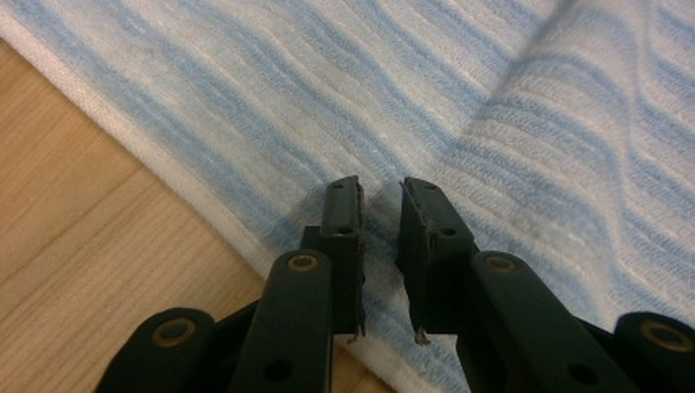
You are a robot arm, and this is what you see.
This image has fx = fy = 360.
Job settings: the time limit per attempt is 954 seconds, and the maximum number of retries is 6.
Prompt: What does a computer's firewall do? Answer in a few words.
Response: Filters network traffic

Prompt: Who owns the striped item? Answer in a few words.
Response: Can't tell from the photo

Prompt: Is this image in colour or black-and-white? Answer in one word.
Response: Colour

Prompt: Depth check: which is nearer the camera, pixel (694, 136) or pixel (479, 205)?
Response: pixel (479, 205)

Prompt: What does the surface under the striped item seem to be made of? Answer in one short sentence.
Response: It seems to be made of wood or something with a wood-grain finish.

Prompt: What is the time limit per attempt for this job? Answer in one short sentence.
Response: The time limit per attempt is 954 seconds.

